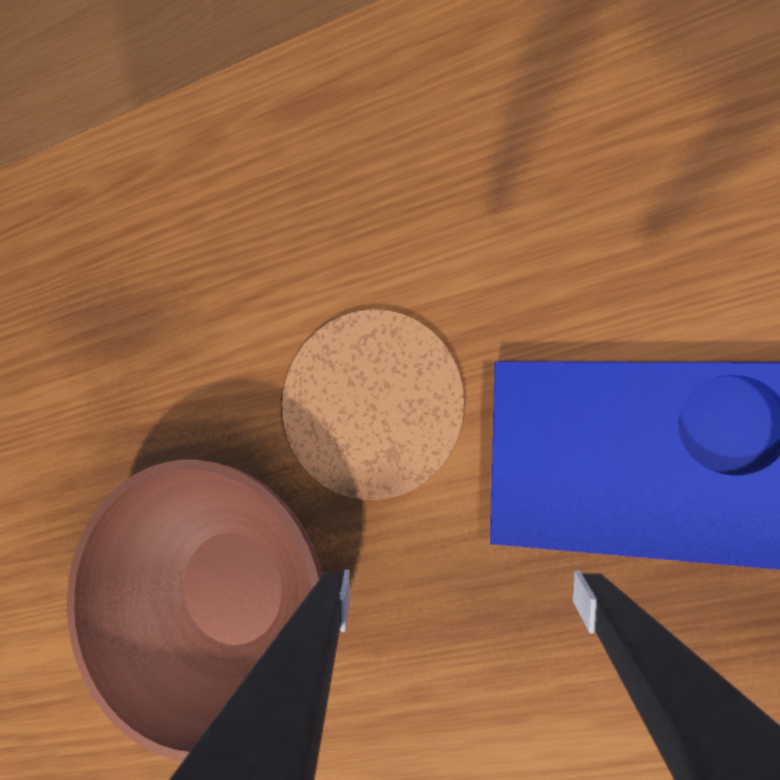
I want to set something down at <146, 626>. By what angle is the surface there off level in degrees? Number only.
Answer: 40
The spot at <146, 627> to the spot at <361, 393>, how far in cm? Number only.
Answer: 17.3
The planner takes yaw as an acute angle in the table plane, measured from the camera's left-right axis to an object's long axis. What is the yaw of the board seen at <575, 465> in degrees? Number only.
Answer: 2
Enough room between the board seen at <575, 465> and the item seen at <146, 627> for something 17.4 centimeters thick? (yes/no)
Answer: no
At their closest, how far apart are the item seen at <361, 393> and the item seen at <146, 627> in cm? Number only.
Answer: 2.5
